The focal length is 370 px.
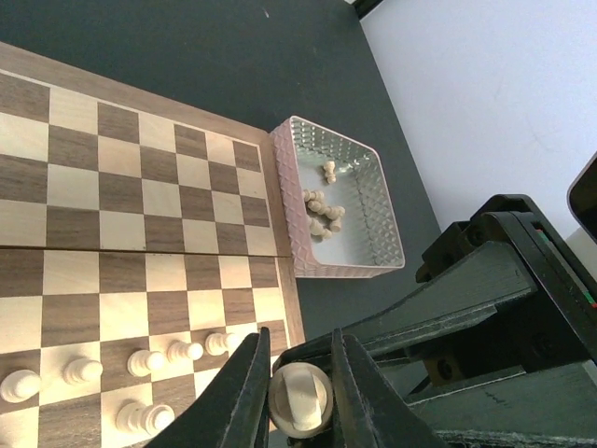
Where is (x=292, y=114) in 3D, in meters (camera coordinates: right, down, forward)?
(-0.010, -0.148, 0.484)

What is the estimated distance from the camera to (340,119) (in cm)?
56.7

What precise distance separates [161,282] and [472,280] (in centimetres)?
21.8

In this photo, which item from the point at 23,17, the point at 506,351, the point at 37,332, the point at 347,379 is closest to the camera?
the point at 347,379

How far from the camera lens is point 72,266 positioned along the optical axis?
0.741 ft

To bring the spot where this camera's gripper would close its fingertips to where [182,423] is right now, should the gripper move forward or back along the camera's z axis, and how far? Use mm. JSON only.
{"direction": "back", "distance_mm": 43}

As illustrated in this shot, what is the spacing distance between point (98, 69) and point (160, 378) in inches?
10.13

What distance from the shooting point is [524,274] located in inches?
4.26

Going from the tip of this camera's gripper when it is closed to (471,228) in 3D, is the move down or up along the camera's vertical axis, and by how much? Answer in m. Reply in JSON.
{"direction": "up", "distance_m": 0.032}

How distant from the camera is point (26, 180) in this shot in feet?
0.74

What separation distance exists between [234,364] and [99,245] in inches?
8.19

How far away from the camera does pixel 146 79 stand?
0.34 meters

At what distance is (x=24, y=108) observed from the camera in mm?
237

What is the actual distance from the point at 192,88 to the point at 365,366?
37.0 centimetres

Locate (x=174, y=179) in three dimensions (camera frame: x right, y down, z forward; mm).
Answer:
(-102, -38, 298)

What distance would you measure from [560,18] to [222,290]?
0.68m

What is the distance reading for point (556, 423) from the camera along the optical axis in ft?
0.28

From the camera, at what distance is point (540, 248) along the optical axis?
0.12 metres

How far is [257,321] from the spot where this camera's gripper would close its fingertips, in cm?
22.2

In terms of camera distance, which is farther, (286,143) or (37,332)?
(286,143)

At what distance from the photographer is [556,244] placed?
12.4 cm

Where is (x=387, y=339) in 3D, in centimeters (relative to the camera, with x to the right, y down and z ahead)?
(2.4, 3.1, 10.1)

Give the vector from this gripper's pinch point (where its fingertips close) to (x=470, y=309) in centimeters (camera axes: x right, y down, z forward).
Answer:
(4.8, -1.0, 0.8)

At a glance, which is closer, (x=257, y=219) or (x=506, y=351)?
(x=506, y=351)

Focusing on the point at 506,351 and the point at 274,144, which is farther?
the point at 274,144

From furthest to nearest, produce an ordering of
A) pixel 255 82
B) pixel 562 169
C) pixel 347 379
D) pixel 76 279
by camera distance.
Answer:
pixel 562 169 → pixel 255 82 → pixel 76 279 → pixel 347 379

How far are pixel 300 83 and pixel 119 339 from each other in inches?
16.50
